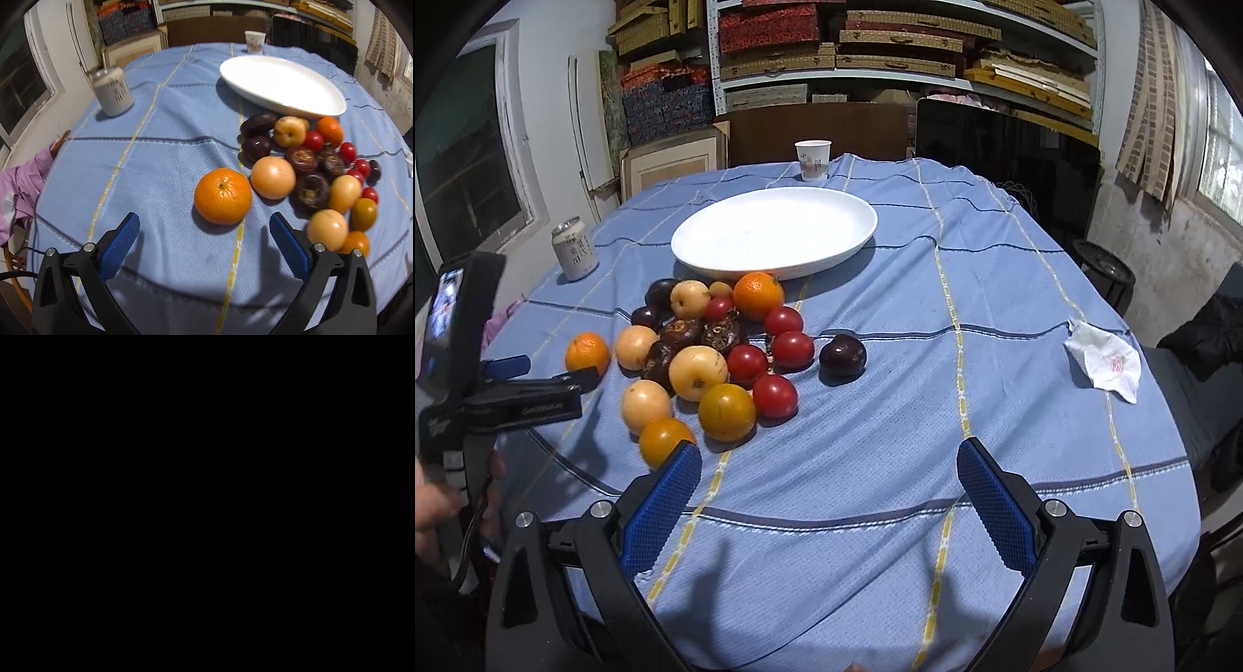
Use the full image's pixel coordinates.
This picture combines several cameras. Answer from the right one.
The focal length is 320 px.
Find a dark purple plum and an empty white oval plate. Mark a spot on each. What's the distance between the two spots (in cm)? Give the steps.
Dark purple plum: at (842, 355), depth ≈ 22.4 cm
Empty white oval plate: at (705, 228), depth ≈ 39.5 cm
Gap in the image plane ≈ 25.3 cm
Depth gap = 39.5 − 22.4 = 17.1 cm
Straight-line distance = √(gap in the image plane² + depth gap²) = √(25.3² + 17.1²) = 30.5 cm
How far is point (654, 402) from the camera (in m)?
0.19
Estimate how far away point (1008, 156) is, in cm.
105.8
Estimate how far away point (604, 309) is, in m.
0.31
